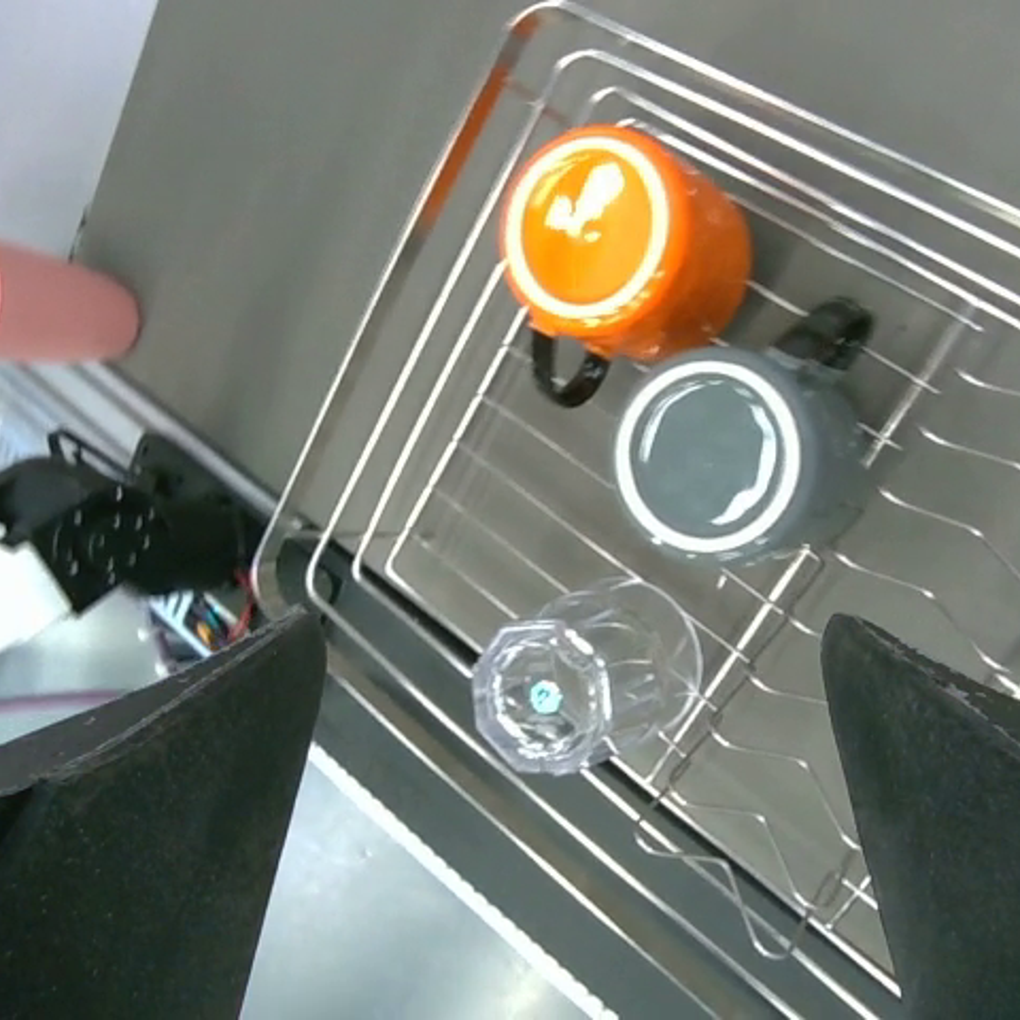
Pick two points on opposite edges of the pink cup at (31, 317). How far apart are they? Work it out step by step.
Actual size ≈ 6.9 cm
Endpoints: (30, 360), (34, 252)
Size in the image = √((34 - 30)² + (360 - 252)²) = 108 px
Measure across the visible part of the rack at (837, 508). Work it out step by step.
Actual size ≈ 35.8 cm
Endpoints: (675, 856), (984, 196)
Size in the image = √((984 - 675)² + (856 - 196)²) = 729 px
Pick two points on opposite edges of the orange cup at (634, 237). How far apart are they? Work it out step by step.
Actual size ≈ 10.1 cm
Endpoints: (516, 296), (724, 194)
Size in the image = √((724 - 516)² + (296 - 194)²) = 232 px
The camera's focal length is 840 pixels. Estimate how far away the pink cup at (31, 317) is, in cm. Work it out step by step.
Distance from the camera = focal length · actual size / size in the image = 840 · 6.9 / 108 = 53.7 cm
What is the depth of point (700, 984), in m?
0.443
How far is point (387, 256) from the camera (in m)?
0.503
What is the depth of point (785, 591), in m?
0.414
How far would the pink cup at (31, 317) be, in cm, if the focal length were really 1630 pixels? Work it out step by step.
Distance from the camera = focal length · actual size / size in the image = 1630 · 6.9 / 108 = 104.1 cm
